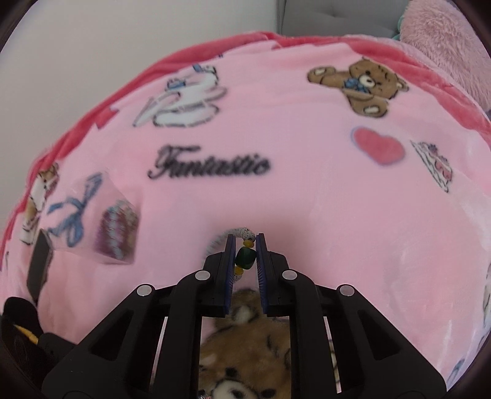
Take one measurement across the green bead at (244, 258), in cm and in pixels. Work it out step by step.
Actual size ≈ 1.3 cm
Opposite edges: (240, 267), (250, 248)
Apparent size = √((250 - 240)² + (267 - 248)²) = 21 px
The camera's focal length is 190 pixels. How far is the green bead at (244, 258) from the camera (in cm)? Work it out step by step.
Distance = focal length × actual size / apparent size = 190 × 1.3 / 21 = 11.8 cm
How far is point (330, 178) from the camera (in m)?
0.185
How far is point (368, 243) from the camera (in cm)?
14.3
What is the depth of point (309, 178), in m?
0.190
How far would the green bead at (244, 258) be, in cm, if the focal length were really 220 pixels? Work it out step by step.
Distance = focal length × actual size / apparent size = 220 × 1.3 / 21 = 13.6 cm
